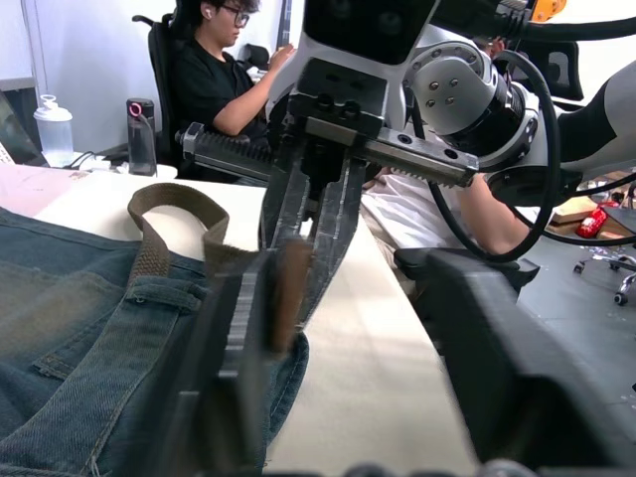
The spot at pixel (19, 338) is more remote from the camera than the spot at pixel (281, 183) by 114 millimeters.
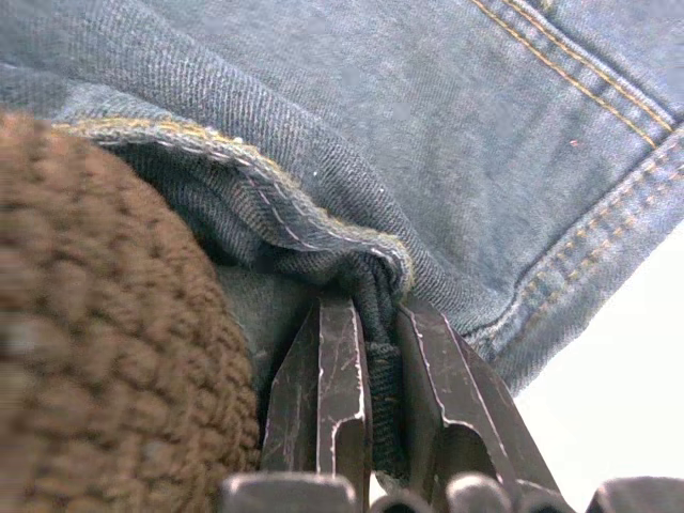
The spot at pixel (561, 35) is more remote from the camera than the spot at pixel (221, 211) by 44 millimeters.
